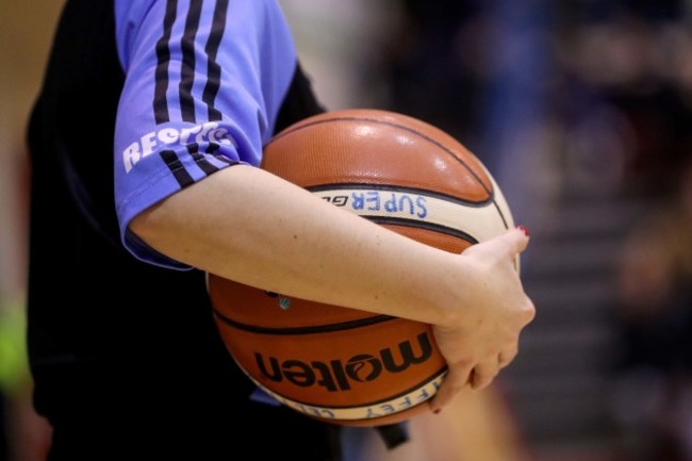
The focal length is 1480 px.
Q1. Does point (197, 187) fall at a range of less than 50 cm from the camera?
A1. no

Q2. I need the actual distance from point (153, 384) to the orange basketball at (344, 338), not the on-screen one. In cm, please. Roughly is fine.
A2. Just about 17 cm.

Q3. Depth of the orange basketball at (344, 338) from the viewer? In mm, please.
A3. It's about 1080 mm away.

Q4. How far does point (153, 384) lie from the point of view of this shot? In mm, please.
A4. It's 1160 mm away.

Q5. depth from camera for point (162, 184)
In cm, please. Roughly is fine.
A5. I'd estimate 98 cm.

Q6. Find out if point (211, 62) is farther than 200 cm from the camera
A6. no

